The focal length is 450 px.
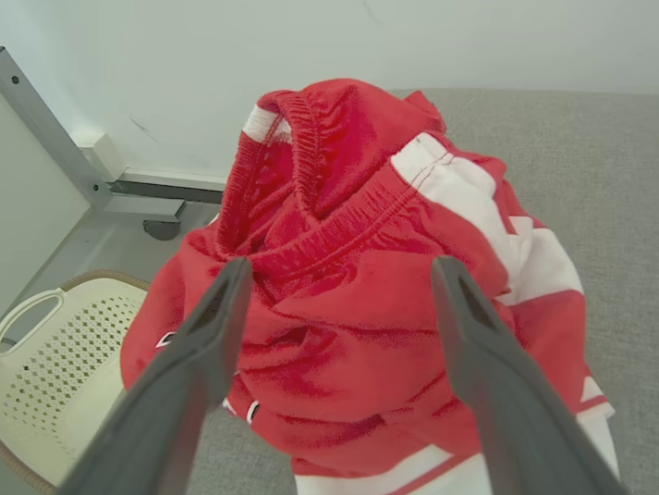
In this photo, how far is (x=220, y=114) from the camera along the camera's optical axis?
717mm

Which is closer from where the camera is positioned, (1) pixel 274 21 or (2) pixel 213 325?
(2) pixel 213 325

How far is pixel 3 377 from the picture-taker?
1.938ft

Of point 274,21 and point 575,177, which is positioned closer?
point 575,177

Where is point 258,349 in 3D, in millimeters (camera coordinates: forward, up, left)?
(188, -43, 30)

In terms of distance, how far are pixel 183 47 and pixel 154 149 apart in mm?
234

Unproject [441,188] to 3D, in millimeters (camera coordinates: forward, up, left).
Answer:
(171, 23, -43)

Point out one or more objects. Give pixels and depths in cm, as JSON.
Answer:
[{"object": "cream basket", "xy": [50, 360], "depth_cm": 63.4}]

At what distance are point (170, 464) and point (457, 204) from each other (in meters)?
0.133

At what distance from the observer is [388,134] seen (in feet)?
0.688

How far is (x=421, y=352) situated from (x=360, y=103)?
0.127 m

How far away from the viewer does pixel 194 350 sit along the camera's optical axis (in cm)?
7.8

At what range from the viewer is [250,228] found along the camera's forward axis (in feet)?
0.758

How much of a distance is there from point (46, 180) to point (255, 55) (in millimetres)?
463

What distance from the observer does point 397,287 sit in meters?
0.160

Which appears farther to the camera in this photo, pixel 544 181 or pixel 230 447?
pixel 544 181

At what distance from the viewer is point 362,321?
0.528 ft

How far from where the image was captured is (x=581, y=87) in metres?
0.508
